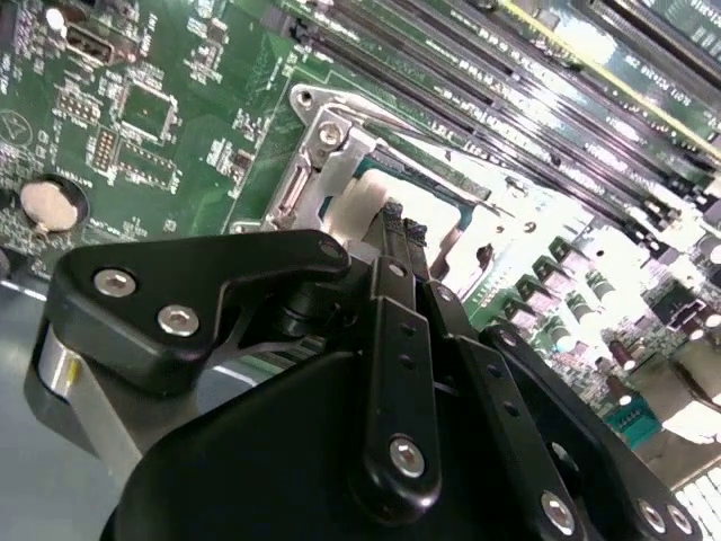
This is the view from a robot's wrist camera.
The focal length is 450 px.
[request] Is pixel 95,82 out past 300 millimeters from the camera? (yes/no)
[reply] no
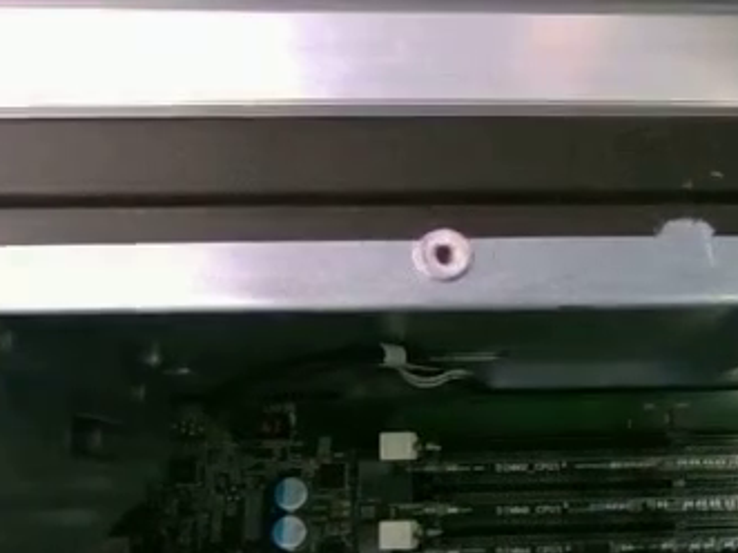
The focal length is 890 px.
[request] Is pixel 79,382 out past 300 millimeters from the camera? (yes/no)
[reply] no
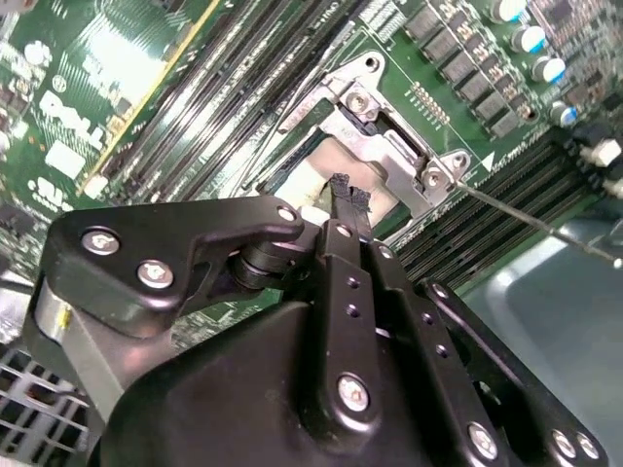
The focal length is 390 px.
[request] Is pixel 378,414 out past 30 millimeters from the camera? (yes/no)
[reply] yes
